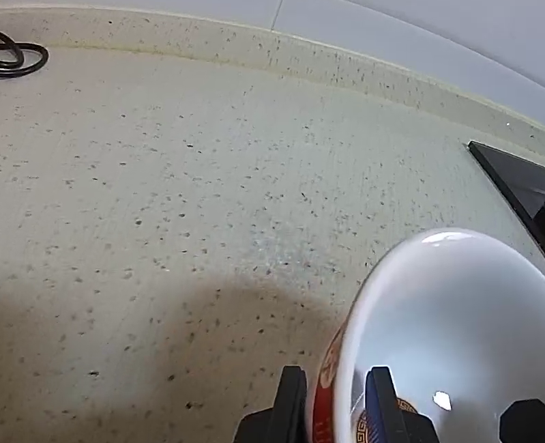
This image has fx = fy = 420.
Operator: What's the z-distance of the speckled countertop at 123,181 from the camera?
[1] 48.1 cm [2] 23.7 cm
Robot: 2
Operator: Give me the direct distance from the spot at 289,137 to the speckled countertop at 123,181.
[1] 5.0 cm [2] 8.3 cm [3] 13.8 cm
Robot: 3
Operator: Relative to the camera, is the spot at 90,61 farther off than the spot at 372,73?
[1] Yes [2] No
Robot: 2
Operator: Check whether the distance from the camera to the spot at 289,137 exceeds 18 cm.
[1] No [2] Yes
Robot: 2
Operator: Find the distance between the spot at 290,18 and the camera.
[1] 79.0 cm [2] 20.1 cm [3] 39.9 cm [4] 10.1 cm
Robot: 3
